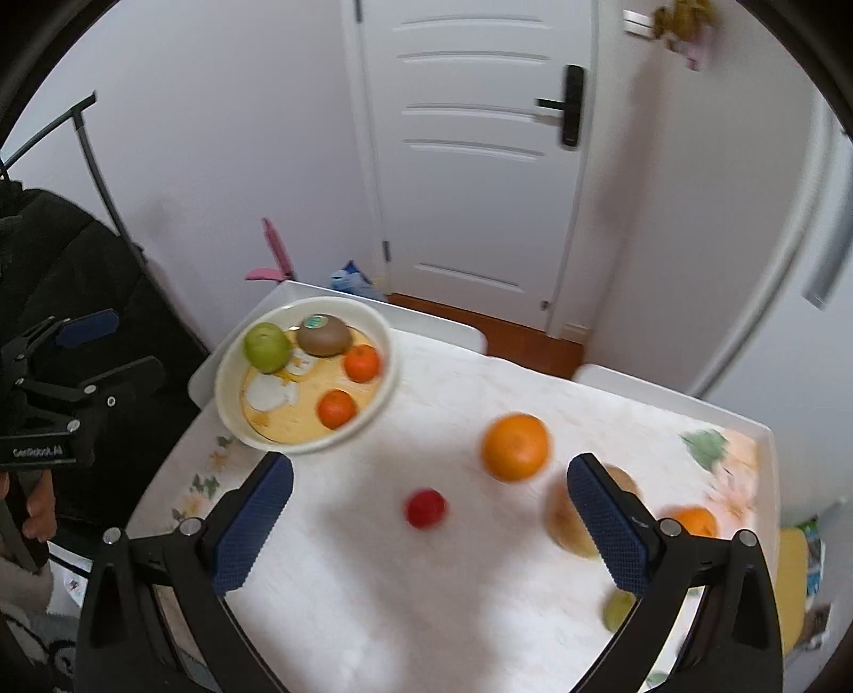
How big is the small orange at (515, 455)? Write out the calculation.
Real size: about 5.3 cm
Endpoints: (515, 413), (515, 481)
Apparent size = 481 - 413 = 68 px
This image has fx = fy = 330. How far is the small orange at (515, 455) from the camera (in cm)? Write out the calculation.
Distance from the camera = focal length * real size / apparent size = 330 * 5.3 / 68 = 25.7 cm
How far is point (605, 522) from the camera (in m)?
0.075
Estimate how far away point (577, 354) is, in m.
1.303
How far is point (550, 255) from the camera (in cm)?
109.5
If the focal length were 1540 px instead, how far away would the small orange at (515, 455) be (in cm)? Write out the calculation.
Distance from the camera = focal length * real size / apparent size = 1540 * 5.3 / 68 = 120.0 cm
